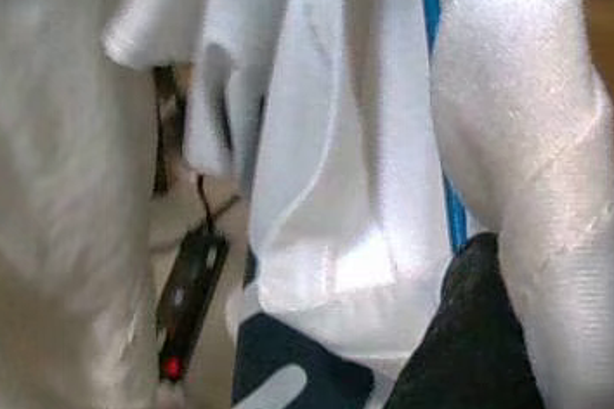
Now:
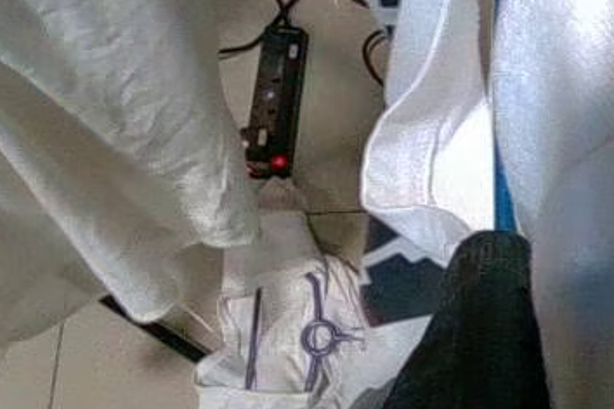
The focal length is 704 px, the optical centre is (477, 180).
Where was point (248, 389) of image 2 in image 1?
out of view
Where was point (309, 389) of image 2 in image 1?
out of view
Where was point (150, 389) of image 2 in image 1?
out of view
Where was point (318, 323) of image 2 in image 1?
out of view
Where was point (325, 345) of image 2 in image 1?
out of view
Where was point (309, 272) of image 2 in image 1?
out of view
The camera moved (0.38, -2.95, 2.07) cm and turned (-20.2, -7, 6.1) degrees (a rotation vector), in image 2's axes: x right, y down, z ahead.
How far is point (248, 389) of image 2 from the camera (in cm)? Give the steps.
Match in image 1: out of view, so can't triangulate
Depth by eye ≈ 79.8 cm
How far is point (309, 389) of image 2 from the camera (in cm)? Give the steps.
Match in image 1: out of view, so can't triangulate
Depth by eye ≈ 78.3 cm
